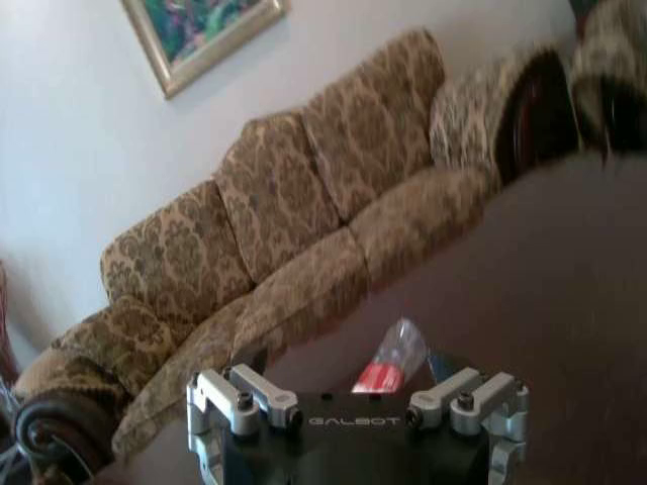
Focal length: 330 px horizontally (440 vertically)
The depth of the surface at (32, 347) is 209 cm.
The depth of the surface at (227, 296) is 170 cm.
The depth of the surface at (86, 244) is 200 cm.
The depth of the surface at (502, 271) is 55 cm.
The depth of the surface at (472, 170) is 120 cm.
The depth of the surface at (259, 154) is 171 cm.
